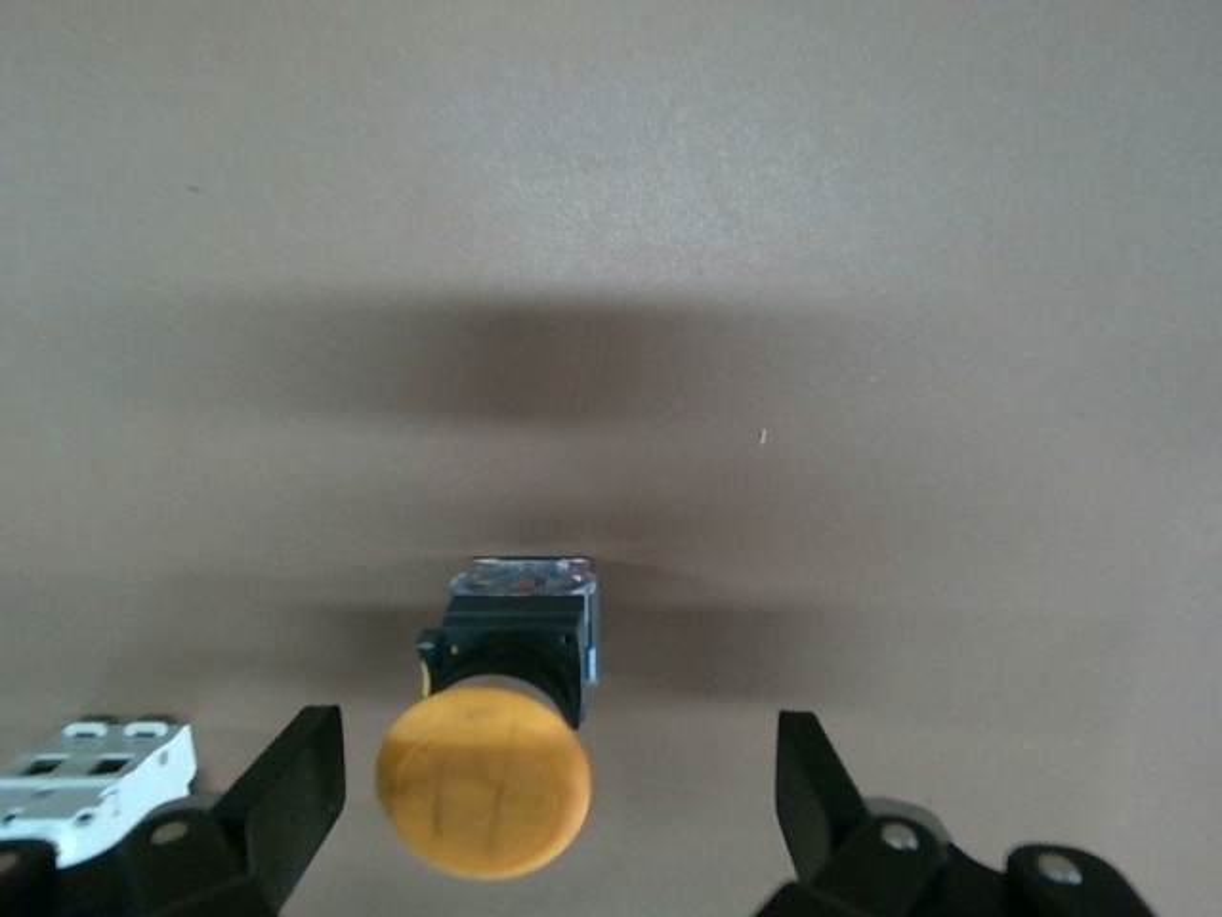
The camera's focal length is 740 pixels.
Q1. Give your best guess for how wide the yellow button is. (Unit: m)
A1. Just about 0.037 m.

